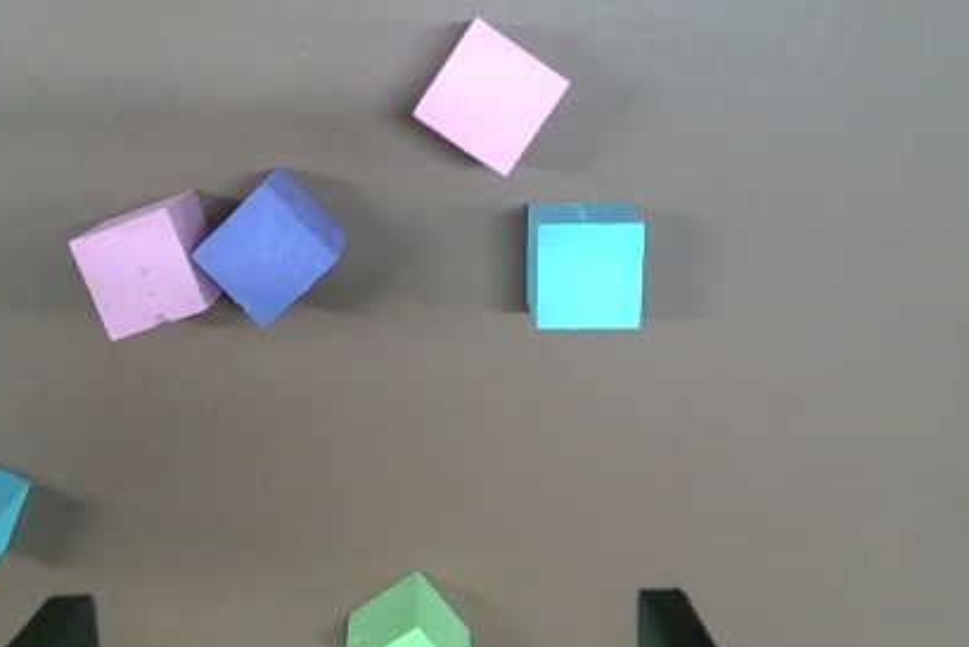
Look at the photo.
(1) Would a 0.04 m gap between the fingers be too small for the light blue cube at column 586, row 247?
Solution: yes
(2) What horizontal direction, left or right, takes the purple block at column 271, row 252 to the light blue cube at column 586, row 247 in this picture?
Solution: right
(3) Down or up in the picture: which way must the purple block at column 271, row 252 go to end up at the pink cube at column 491, row 98?
Solution: up
(4) Considering only width, is the pink cube at column 491, row 98 narrow enough to pass between fingers opened to 0.08 m?
Solution: yes
(5) The light blue cube at column 586, row 247 won't move. To reach it, does the pink cube at column 491, row 98 go up or down in the image?
Solution: down
(6) With the purple block at column 271, row 252 as the goal, is the required motion of the pink cube at column 491, row 98 to the left or to the right in the image?
Solution: left
